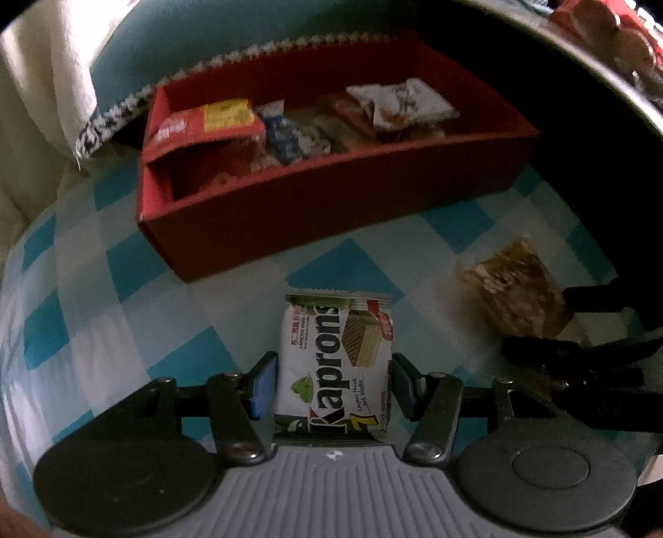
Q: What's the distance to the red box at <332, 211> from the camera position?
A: 18.8 cm
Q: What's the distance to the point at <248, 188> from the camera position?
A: 14.4 cm
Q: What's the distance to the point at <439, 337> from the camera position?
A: 18.6 cm
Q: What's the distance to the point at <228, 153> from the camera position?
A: 18.6 cm
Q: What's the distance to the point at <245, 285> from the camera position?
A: 19.5 cm
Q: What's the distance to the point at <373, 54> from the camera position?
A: 25.8 cm
